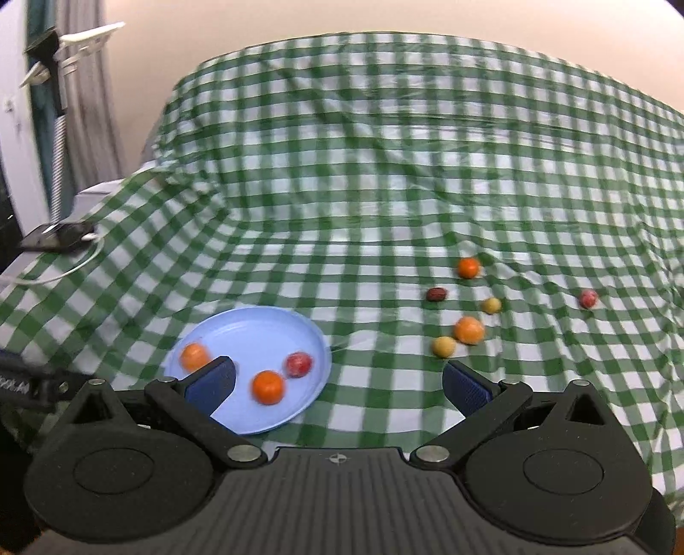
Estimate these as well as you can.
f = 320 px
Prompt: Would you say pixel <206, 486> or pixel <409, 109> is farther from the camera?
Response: pixel <409, 109>

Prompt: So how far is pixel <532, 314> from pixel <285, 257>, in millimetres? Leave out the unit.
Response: 425

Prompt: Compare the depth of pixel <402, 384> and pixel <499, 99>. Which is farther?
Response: pixel <499, 99>

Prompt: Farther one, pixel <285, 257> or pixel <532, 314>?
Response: pixel <285, 257>

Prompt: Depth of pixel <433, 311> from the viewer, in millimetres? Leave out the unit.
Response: 440

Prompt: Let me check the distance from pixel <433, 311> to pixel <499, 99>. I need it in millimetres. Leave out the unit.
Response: 496

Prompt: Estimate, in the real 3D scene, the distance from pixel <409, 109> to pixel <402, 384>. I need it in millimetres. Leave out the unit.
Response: 533

